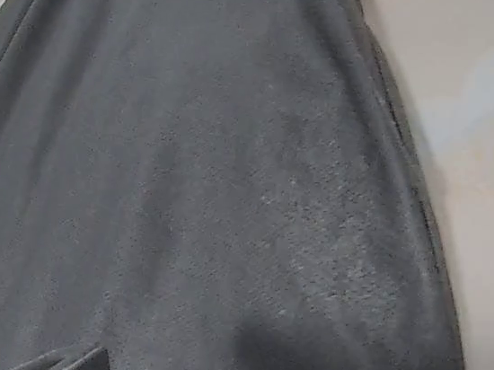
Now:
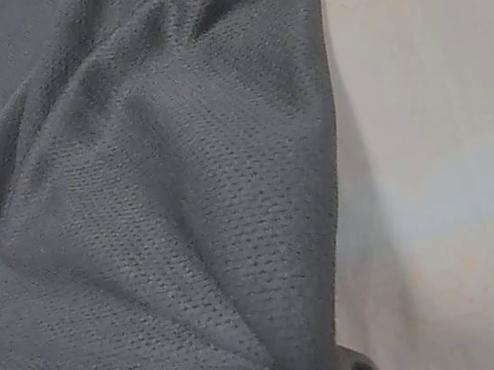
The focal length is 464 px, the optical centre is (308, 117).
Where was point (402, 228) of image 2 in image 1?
out of view
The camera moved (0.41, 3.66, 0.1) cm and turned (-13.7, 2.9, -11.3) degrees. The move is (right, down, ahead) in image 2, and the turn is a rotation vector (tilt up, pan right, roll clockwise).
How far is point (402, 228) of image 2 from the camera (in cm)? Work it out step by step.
Same point in image 1: out of view, so can't triangulate
Estimated depth ≈ 9.8 cm
